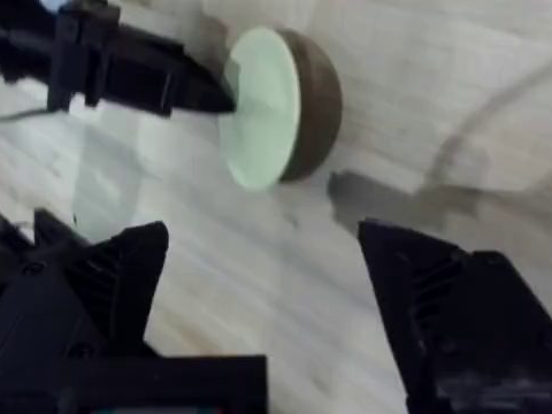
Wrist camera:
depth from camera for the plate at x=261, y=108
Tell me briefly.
Approximately 30.7 cm.
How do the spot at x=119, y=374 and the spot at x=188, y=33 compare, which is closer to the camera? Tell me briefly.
The spot at x=119, y=374 sits closer.
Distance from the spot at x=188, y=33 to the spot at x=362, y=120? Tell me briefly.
17.5 cm
